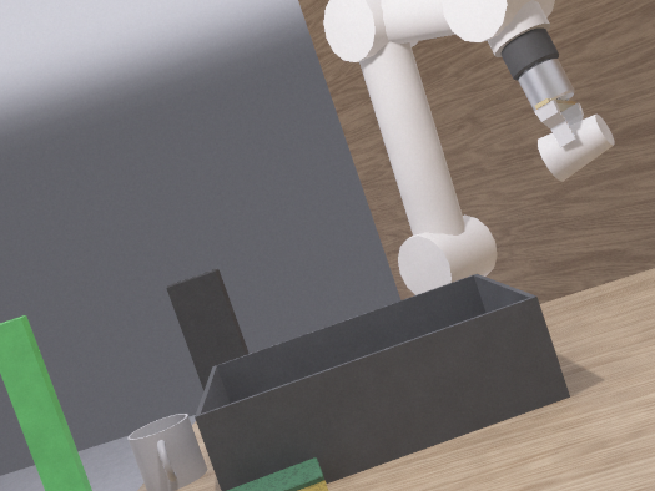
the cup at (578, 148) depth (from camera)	1182 millimeters.
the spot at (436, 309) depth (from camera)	1301 millimeters.
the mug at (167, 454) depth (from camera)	1183 millimeters.
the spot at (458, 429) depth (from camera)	1012 millimeters.
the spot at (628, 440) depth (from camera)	842 millimeters.
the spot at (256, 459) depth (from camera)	1001 millimeters.
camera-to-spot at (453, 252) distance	1371 millimeters.
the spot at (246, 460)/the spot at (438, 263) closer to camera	The spot at (246, 460).
